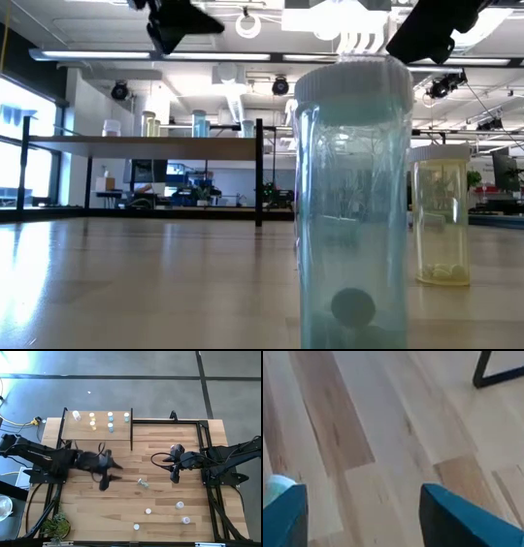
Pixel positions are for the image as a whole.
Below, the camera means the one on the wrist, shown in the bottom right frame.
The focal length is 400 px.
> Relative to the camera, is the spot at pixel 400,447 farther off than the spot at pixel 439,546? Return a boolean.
true
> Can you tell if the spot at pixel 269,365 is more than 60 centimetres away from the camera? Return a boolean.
false
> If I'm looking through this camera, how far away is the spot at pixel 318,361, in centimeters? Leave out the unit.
39.6
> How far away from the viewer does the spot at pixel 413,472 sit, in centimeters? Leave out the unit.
34.6
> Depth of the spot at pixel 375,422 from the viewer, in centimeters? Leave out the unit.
36.6
